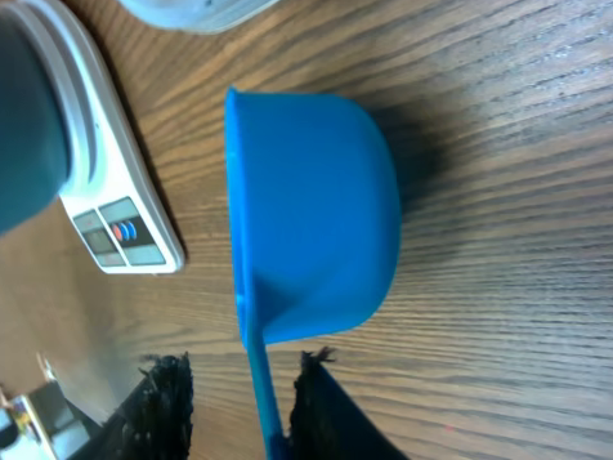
* **gripper translation to the small blue scoop at (311,174) (centimeters; count right and up and forward as positive):** (+1.5, +4.0, +2.6)
* **sideways move to the scale at (107,195) (centimeters; positive means right):** -10.6
* **remaining stroke from the gripper tips to the scale at (107,195) (centimeters):** 21.8
